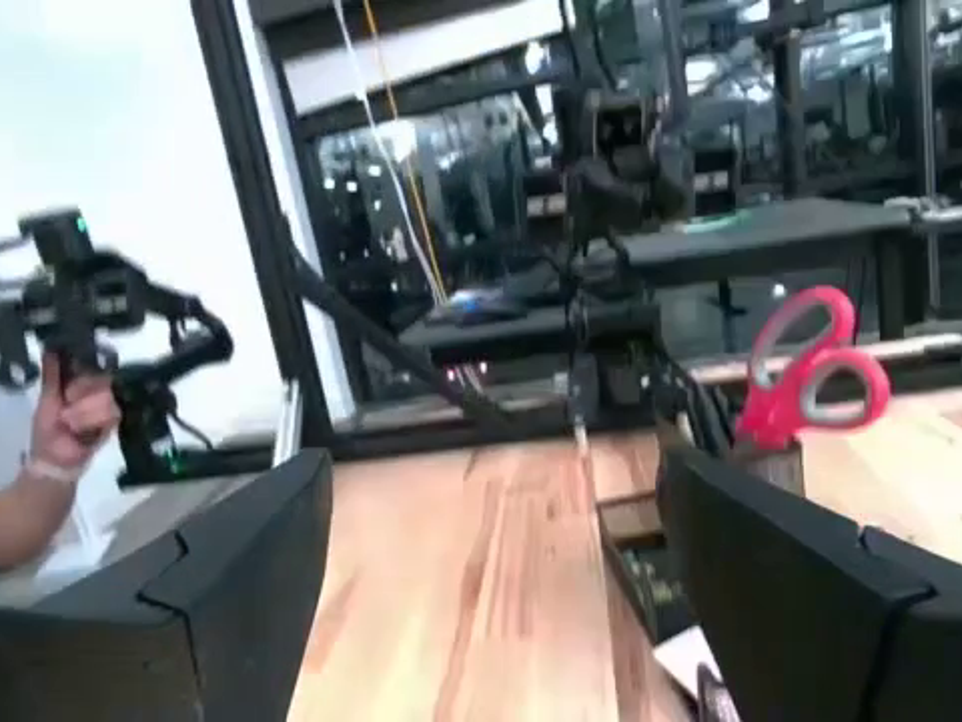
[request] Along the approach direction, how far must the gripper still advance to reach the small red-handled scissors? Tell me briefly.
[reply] Still 24.5 centimetres.
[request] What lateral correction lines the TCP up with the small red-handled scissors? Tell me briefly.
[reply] Probably 18.6 centimetres to the right.
